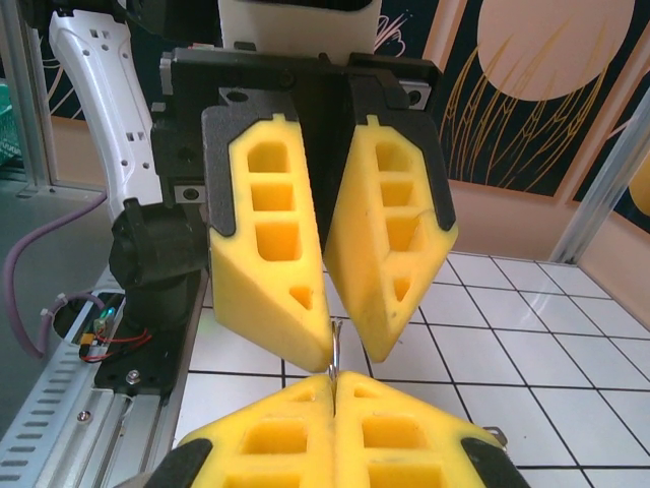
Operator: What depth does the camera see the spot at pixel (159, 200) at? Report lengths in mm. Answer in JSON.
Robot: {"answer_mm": 374}
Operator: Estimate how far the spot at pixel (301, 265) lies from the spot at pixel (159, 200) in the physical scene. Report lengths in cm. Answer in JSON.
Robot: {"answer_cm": 32.0}
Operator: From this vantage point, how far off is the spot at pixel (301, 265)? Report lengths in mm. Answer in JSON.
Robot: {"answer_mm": 95}
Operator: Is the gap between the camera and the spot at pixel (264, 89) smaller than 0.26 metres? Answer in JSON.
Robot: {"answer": true}
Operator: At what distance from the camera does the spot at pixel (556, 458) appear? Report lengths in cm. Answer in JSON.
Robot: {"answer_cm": 40.7}
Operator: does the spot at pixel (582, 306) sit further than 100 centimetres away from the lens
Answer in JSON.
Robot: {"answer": false}
